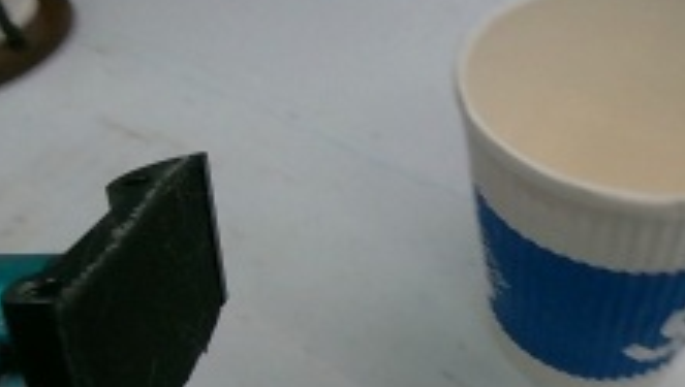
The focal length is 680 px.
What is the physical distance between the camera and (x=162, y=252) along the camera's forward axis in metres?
0.09

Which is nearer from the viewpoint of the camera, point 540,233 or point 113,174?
point 540,233

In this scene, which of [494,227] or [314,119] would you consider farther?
[314,119]

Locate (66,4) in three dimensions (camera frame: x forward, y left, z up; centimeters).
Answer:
(36.0, 13.5, 9.4)

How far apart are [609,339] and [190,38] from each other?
0.842 feet

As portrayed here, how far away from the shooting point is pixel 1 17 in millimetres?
322

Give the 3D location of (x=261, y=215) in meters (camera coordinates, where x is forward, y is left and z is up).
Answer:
(0.249, 0.028, -0.008)

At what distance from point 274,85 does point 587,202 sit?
20.2 centimetres

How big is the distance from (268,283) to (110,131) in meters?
0.11

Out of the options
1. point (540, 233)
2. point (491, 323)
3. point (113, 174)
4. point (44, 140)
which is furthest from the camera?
point (44, 140)

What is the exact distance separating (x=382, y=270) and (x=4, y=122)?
0.19 m

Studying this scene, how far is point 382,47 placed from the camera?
0.32m

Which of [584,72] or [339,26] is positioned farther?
[339,26]

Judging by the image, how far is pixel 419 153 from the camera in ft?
0.86

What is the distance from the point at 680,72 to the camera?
16.6 centimetres

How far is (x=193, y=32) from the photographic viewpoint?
1.135ft

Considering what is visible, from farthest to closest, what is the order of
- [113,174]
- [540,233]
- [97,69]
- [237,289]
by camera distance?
[97,69] > [113,174] > [237,289] > [540,233]

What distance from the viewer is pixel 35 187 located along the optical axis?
27.5 centimetres

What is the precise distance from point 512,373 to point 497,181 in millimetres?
74

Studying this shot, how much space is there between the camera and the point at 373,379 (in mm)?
194

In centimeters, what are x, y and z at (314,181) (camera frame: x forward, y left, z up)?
(25.8, 1.0, 0.4)

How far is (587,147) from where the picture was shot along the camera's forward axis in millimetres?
178

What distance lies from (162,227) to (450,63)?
23.8 centimetres
